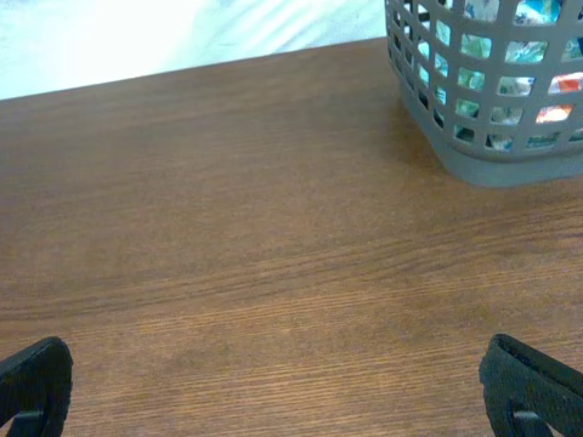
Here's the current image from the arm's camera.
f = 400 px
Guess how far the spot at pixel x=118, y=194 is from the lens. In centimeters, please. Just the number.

38.1

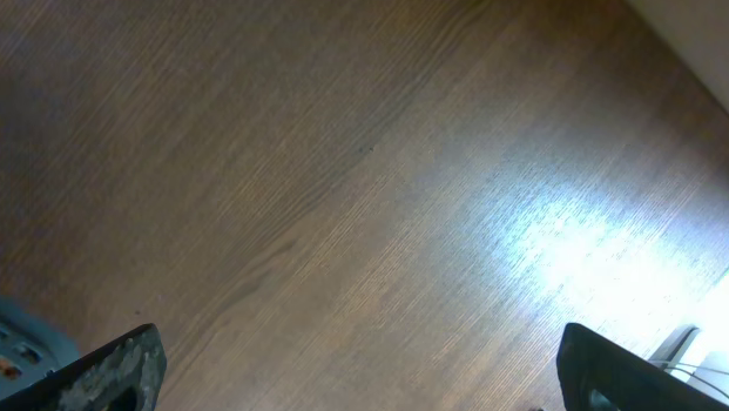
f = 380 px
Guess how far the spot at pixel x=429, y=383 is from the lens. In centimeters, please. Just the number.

38.6

